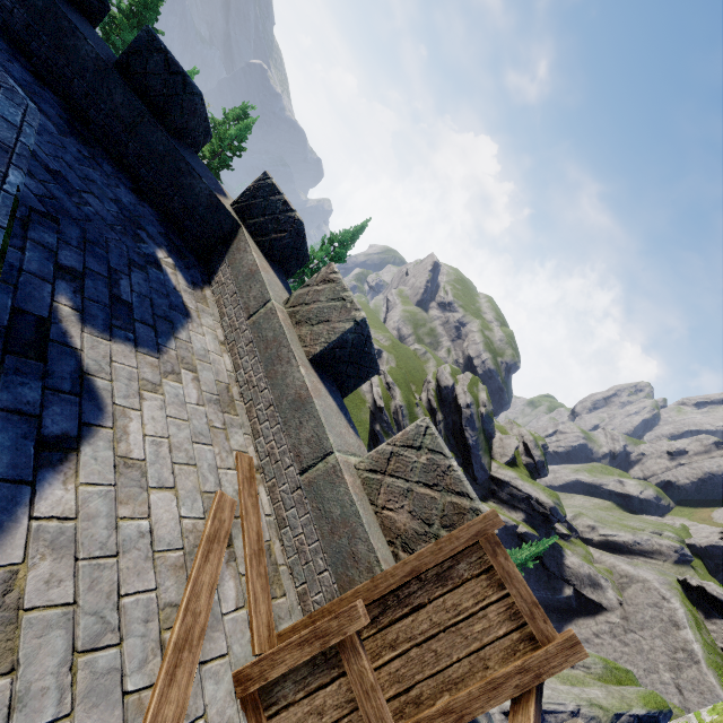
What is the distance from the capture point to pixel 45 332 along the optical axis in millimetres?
3260

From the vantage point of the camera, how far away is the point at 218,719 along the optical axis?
2484mm

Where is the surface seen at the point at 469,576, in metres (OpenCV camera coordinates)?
(0.88, 1.76, 2.96)

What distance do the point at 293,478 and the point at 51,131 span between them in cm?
622

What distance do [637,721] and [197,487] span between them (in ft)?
82.0

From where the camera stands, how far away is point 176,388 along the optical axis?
4184 mm

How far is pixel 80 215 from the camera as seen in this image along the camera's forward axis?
4699 mm

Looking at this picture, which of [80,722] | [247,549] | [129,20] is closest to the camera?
[80,722]

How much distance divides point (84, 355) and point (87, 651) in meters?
2.41

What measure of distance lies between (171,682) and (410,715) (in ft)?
5.77

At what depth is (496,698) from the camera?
2592 millimetres

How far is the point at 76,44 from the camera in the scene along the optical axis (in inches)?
237

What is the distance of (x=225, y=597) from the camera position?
309 cm

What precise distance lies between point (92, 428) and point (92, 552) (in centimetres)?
102

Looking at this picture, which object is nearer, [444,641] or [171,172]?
[444,641]

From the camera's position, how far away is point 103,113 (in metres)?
6.32

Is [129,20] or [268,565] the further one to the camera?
[129,20]

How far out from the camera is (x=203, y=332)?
5453 mm

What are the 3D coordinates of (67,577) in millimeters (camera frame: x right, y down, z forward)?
(-1867, 1372, 2293)

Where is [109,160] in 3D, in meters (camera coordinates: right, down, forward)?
(-4.40, -3.50, 6.30)

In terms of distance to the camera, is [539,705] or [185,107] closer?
[539,705]

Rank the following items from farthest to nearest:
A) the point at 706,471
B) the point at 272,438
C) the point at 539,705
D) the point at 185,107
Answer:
the point at 706,471, the point at 185,107, the point at 272,438, the point at 539,705

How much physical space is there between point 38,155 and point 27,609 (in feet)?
18.0
